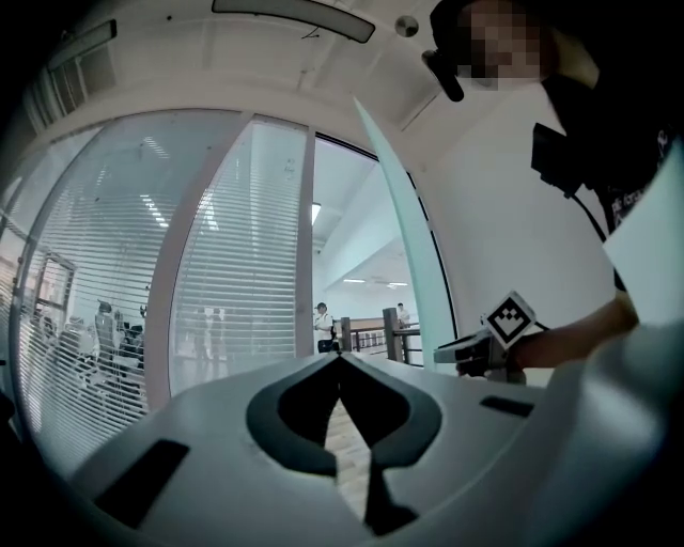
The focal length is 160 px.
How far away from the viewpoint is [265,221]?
558 millimetres

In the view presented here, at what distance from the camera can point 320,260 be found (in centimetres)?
459.6

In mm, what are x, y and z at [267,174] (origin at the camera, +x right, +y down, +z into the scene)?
(-329, -440, 630)

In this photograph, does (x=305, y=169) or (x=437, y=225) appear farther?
(x=437, y=225)

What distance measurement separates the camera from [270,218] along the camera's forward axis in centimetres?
57.1

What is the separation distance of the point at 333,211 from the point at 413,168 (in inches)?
96.37

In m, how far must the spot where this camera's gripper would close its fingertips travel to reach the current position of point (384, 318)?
2.134

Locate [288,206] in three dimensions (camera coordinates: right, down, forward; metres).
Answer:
(-0.215, -0.268, 0.620)

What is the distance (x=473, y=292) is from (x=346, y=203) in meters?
3.118

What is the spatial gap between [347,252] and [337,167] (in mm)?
1657

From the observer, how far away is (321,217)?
363.2 cm

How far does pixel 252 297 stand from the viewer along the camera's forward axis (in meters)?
0.461

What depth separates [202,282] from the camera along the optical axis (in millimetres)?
402

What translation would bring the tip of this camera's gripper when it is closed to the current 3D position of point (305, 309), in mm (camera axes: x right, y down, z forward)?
(-123, 69, 400)

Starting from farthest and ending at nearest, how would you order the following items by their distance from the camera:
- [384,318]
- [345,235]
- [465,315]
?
1. [345,235]
2. [384,318]
3. [465,315]

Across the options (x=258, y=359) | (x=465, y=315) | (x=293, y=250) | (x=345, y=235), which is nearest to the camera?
(x=258, y=359)

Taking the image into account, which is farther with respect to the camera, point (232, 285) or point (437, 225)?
point (437, 225)

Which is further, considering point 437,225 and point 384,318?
point 384,318

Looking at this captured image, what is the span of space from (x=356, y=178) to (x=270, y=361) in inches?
128.06

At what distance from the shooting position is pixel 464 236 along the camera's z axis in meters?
0.871

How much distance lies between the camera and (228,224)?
0.490m

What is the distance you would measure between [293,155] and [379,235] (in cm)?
193.5

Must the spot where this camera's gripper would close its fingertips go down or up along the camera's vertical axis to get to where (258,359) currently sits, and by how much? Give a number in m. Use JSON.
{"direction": "down", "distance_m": 0.205}

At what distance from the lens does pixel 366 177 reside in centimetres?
285.3

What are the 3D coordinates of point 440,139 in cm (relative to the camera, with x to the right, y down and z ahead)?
(120.3, -159.2, 142.5)

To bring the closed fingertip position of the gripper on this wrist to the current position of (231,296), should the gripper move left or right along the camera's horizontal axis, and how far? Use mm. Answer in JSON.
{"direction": "left", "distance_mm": 338}

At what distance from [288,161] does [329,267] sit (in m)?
3.317
